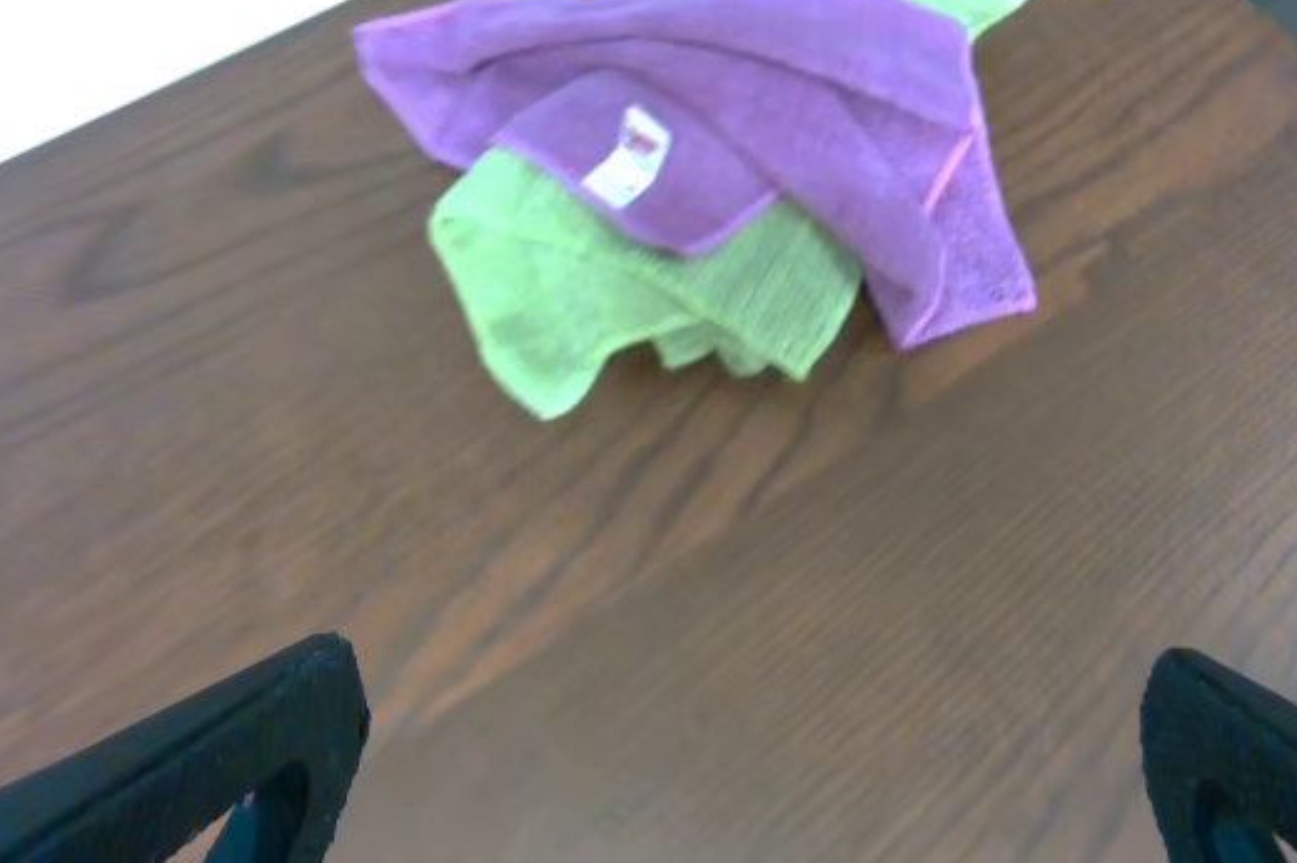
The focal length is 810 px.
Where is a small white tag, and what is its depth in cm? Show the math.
Location: (624, 155)
Endpoints: (606, 200), (656, 119)
Apparent size = sqrt((656 - 606)**2 + (200 - 119)**2) = 95 px
Real size ~ 3.8 cm
Distance from the camera = focal length * real size / apparent size = 810 * 3.8 / 95 = 32.4 cm
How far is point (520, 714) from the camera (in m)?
0.295
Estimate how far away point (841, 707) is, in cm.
29.1
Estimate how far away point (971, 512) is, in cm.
31.4
